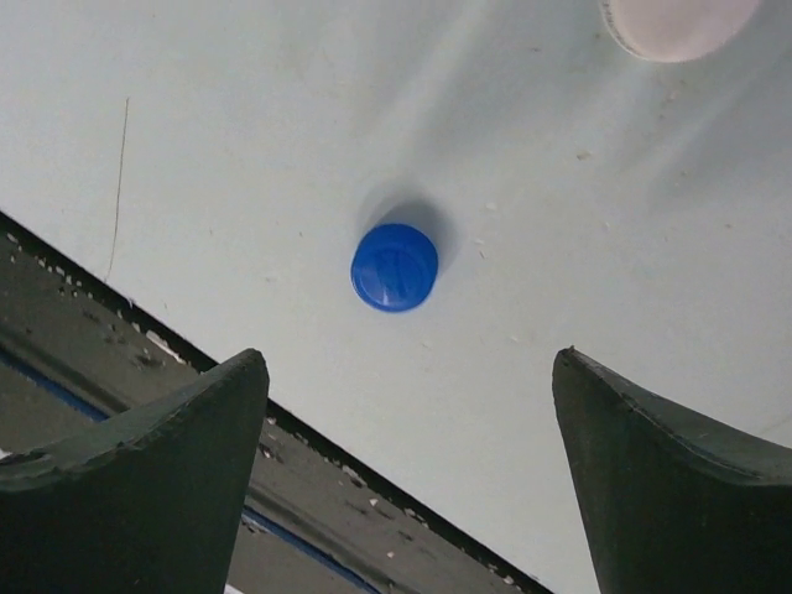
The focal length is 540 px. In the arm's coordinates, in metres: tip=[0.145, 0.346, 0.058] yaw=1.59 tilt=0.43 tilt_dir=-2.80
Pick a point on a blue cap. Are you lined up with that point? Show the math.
Blue cap: at (396, 254)
Spot straight below the gripper: (426, 293)
Error right in the image ≈ -0.011 m
Error up in the image ≈ 0.013 m
Image right, in the arm's axes = (cos(yaw), sin(yaw)) = (cos(1.59), sin(1.59)) = (-0.019, 1.000)
Image up, in the arm's axes = (-sin(yaw), cos(yaw)) = (-1.000, -0.019)
Move = error right × image right + error up × image up = -0.011 × (-0.019, 1.000) + 0.013 × (-1.000, -0.019) = (-0.013, -0.011) m
Goal = tip + move = (0.145, 0.346) + (-0.013, -0.011) = (0.132, 0.335) m
Length of the move = √((-0.013)² + (-0.011)²) = 0.017 m
Lined up (within 0.02 m)? 0.017 < 0.02, so yes
